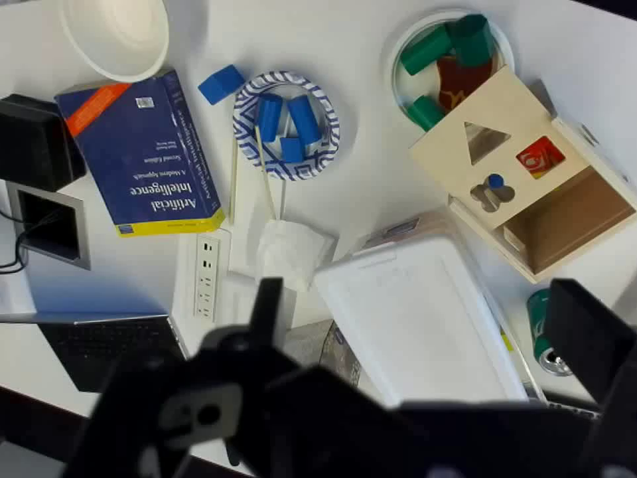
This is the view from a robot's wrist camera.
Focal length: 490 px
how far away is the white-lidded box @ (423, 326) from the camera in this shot 655 millimeters
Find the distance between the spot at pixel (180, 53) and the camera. 682 millimeters
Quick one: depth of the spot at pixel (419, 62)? 571 millimeters
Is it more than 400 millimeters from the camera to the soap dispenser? not in this picture
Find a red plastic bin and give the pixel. not in view
